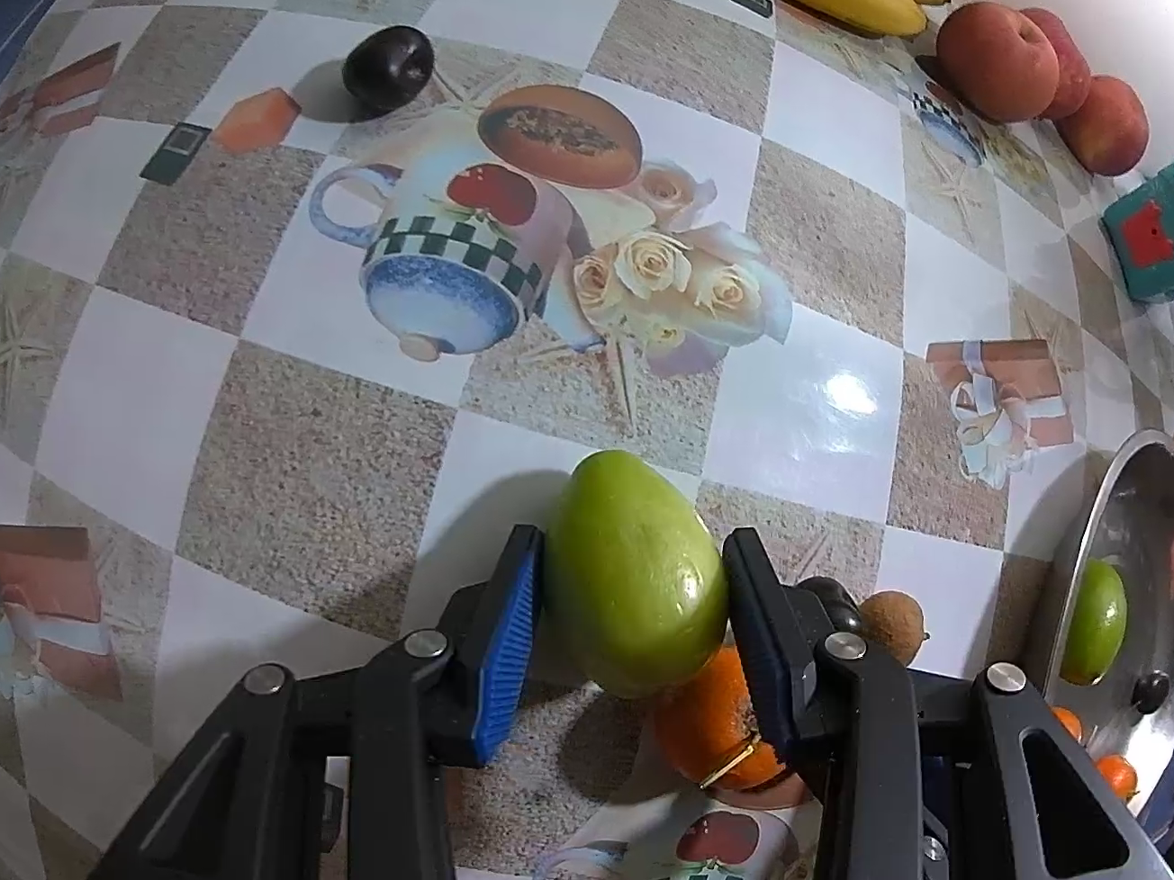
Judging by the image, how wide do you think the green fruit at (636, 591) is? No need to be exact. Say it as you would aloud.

Four centimetres.

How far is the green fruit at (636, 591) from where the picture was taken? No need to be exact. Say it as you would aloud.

Ten centimetres.

